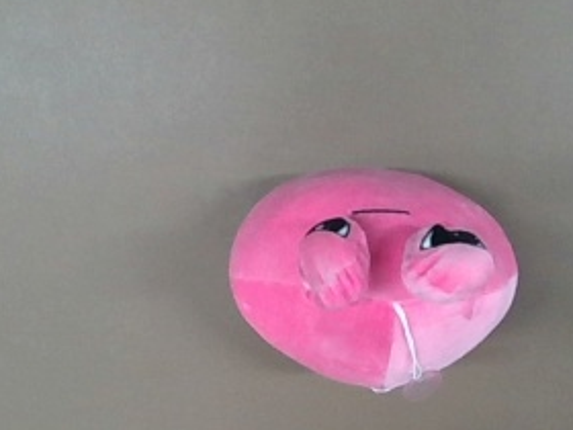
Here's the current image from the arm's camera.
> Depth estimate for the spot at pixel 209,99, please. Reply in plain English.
I'd say 60 cm.
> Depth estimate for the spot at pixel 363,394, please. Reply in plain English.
I'd say 63 cm.
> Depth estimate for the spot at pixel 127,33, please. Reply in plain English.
I'd say 60 cm.
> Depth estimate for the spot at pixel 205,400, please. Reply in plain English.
I'd say 63 cm.
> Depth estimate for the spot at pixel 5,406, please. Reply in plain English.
I'd say 64 cm.
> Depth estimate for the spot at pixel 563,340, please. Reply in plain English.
I'd say 62 cm.
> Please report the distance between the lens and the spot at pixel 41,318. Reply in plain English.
Depth: 63 cm.
